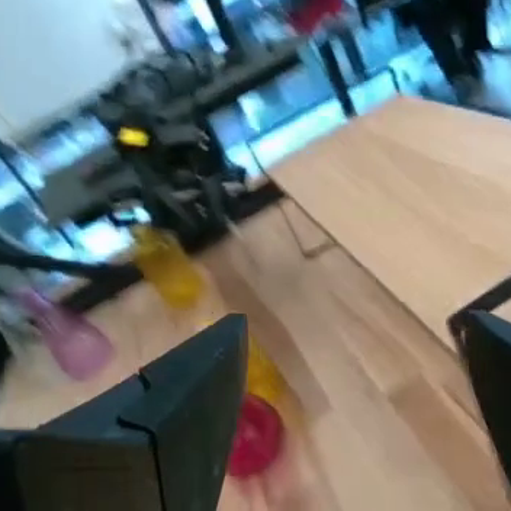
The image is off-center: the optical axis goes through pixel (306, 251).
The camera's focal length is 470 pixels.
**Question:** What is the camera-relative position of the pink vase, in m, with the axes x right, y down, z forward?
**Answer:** (-0.312, 0.122, 0.620)

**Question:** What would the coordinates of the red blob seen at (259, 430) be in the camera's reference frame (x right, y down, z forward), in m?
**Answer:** (-0.047, 0.149, 0.395)

